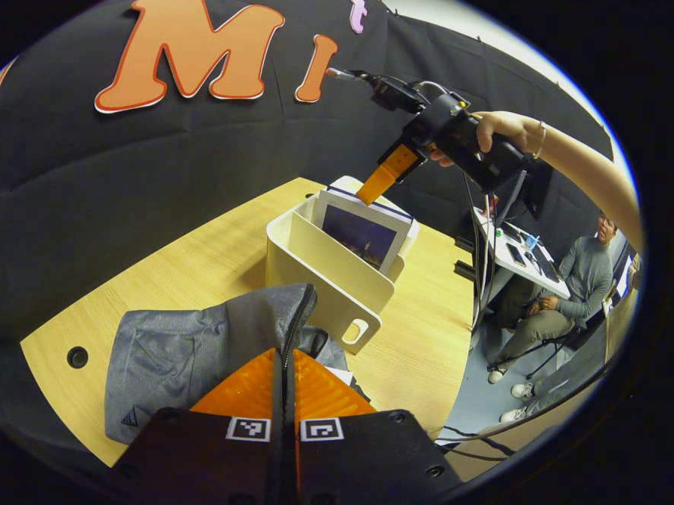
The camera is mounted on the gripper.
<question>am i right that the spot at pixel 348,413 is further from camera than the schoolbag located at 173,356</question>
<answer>no</answer>
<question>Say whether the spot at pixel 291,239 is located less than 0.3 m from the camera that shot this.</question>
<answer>no</answer>
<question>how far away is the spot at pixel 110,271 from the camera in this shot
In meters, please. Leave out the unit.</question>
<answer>0.357</answer>
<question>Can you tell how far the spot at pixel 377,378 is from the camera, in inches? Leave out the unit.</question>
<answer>15.5</answer>
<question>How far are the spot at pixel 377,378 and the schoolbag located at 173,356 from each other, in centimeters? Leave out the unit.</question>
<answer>36.3</answer>
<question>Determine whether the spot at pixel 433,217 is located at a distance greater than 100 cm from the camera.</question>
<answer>yes</answer>
